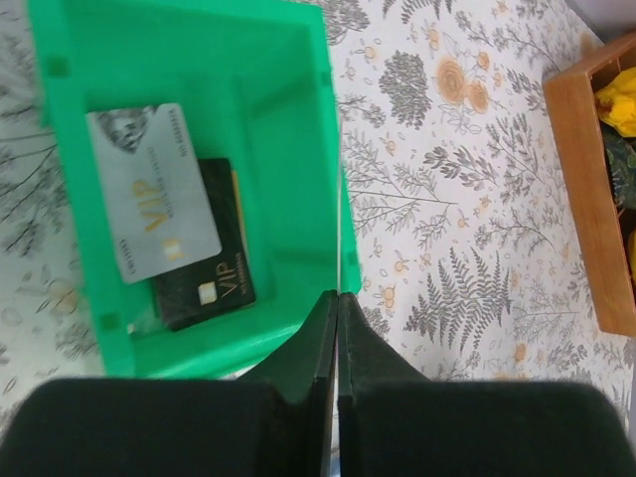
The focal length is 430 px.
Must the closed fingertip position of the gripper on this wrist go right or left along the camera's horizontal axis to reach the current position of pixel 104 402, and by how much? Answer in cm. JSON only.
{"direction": "left", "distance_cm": 2.4}

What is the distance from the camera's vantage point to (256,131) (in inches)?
10.35

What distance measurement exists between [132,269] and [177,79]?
0.343ft

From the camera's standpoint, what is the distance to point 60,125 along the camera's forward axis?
15.0cm

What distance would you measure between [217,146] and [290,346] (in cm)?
18.8

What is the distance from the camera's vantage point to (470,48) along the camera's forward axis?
1.291ft

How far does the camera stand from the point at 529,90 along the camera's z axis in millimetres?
452

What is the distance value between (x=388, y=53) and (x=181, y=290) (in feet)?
0.784

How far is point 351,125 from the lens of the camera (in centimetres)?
31.5

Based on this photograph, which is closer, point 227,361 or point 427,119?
point 227,361

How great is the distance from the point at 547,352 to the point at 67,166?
51.1cm

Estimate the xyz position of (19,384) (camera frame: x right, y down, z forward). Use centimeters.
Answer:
(-14.0, 6.8, 20.7)

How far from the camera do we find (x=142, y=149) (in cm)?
22.5

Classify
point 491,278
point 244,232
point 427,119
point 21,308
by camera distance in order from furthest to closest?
1. point 491,278
2. point 427,119
3. point 244,232
4. point 21,308

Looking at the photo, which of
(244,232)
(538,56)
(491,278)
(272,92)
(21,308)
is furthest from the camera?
(538,56)

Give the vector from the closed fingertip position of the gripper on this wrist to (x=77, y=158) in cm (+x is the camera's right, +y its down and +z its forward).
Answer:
(-9.1, -4.8, 0.4)

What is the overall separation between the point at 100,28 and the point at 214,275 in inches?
5.18

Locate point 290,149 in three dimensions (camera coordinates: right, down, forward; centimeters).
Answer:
(-1.4, -4.9, 23.6)

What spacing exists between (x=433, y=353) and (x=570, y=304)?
0.845 ft

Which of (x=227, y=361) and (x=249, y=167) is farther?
(x=249, y=167)

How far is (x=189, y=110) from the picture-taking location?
247 millimetres

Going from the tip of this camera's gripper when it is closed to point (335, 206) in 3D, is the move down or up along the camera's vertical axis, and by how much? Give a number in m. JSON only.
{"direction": "up", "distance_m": 0.036}

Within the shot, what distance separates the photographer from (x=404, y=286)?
349 millimetres

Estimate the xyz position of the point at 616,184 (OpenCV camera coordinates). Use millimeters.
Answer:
(342, -62, 464)

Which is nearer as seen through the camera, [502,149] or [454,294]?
[454,294]

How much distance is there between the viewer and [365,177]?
1.063 feet

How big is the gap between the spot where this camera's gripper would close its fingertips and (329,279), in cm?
7.9
